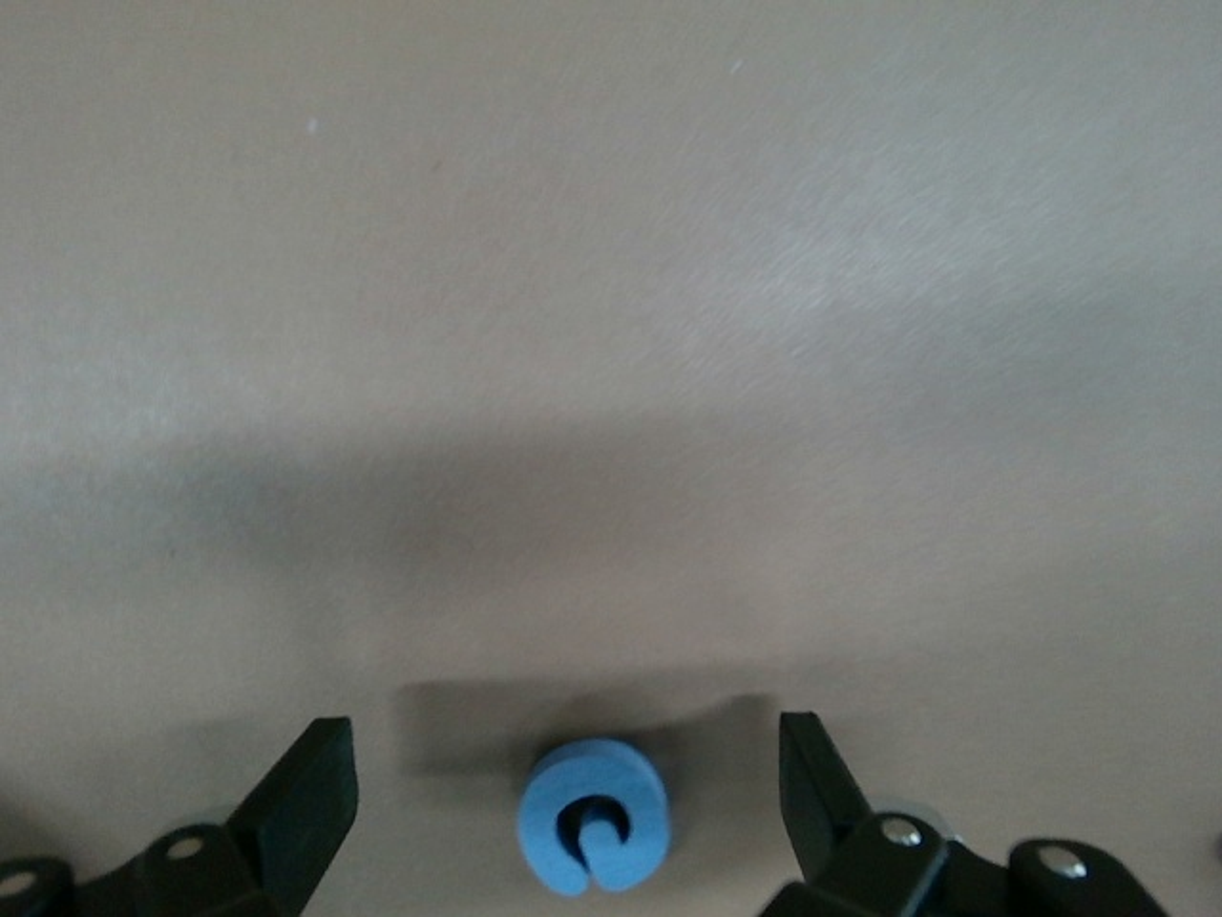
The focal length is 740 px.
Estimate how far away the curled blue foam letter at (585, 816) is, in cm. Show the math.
Real size ≈ 3.1 cm
Edge pixels: (519, 822), (667, 810)
Apparent size = √((667 − 519)² + (822 − 810)²) = 148 px
Depth = focal length × real size ÷ apparent size = 740 × 3.1 ÷ 148 = 15.5 cm
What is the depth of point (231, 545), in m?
0.158
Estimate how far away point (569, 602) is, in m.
0.158
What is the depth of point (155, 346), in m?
0.154
